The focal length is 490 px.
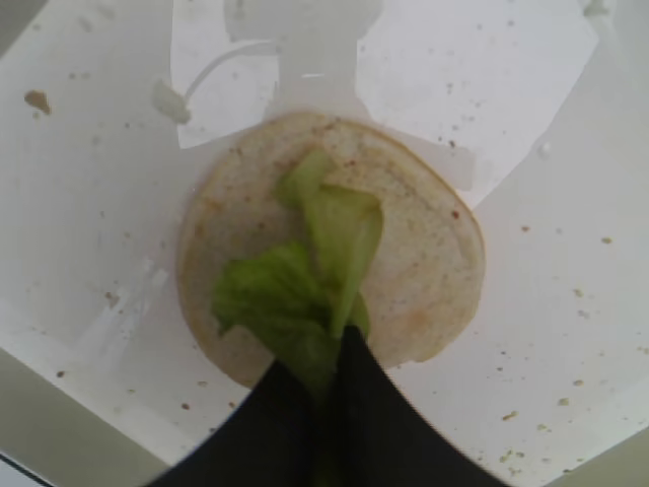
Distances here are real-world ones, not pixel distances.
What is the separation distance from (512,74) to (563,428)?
13.2 centimetres

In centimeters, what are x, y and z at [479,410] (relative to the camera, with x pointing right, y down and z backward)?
(5.5, 6.6, -18.2)

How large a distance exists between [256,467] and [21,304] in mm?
131

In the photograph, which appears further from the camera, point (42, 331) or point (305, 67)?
point (42, 331)

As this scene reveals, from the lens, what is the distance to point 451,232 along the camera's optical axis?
139mm

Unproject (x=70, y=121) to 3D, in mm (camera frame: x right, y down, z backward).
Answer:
(-71, -30, -138)

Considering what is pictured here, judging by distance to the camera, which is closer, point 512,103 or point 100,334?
point 512,103

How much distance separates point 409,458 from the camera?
6.7 cm

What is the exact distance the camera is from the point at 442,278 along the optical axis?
0.476ft

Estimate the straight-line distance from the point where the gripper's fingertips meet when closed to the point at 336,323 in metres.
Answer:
0.016

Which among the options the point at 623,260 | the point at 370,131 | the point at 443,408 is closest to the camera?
the point at 370,131

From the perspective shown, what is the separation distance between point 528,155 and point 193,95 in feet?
0.317

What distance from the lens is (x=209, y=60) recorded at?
0.435ft

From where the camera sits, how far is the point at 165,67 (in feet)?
0.437

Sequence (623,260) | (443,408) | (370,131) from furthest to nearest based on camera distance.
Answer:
(443,408) → (623,260) → (370,131)

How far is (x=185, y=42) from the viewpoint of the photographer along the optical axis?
0.429 ft

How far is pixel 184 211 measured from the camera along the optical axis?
149mm

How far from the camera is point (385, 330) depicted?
0.498 feet

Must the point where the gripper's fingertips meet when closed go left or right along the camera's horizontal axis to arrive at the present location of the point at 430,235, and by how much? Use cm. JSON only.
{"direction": "right", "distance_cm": 2.9}

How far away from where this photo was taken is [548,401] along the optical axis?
0.592 feet

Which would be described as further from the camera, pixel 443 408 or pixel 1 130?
pixel 443 408

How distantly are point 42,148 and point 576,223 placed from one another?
15.9cm

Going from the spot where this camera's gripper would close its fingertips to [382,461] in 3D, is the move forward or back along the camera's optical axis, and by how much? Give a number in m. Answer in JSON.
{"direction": "back", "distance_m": 0.053}

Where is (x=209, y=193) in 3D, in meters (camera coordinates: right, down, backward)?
(-0.033, -0.010, -0.137)

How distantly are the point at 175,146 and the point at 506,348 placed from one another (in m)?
0.126

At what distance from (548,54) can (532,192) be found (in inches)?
1.53

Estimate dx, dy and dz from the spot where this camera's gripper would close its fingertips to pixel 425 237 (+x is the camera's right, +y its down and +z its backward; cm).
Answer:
(2.8, -3.0, -2.0)
